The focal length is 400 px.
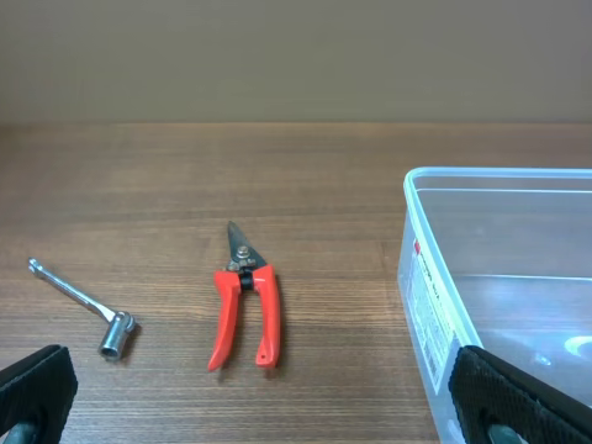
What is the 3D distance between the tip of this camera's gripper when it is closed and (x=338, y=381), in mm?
194

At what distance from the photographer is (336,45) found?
56.0 cm

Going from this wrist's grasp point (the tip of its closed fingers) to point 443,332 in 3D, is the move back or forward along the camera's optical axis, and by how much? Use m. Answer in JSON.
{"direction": "forward", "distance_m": 0.110}

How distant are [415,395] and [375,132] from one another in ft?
1.33

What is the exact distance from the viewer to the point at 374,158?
526mm

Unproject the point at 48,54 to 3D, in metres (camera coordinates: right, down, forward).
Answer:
(-0.364, -0.247, 0.561)

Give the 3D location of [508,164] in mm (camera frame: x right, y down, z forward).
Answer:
(263, -71, 516)

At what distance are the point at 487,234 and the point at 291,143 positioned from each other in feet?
1.01

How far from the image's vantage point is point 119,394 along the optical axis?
0.26m

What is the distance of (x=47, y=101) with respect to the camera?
603mm

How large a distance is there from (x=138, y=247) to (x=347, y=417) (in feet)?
0.80

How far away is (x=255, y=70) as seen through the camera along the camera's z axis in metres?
0.58

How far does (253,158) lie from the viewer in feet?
1.72

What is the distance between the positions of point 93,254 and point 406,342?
288 millimetres

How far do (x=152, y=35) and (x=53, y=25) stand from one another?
14.1 centimetres

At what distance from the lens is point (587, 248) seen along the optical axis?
330 mm

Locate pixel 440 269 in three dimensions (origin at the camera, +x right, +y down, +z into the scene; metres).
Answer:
(0.074, 0.024, 0.211)

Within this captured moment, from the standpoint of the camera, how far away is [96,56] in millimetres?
564

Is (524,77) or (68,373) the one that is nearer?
(68,373)

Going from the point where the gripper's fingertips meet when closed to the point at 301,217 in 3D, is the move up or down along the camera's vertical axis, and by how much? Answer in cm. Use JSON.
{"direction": "up", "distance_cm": 3.9}

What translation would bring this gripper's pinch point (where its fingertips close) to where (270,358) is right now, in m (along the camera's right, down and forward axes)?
(-0.010, 0.058, 0.175)

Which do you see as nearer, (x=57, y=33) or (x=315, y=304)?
(x=315, y=304)

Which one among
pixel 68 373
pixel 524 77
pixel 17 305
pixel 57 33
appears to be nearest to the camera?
pixel 68 373

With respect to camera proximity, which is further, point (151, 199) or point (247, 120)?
point (247, 120)

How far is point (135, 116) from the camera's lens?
61.9cm

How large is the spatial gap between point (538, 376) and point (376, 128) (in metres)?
0.41

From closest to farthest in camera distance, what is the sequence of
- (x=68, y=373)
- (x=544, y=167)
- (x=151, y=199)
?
(x=68, y=373), (x=151, y=199), (x=544, y=167)
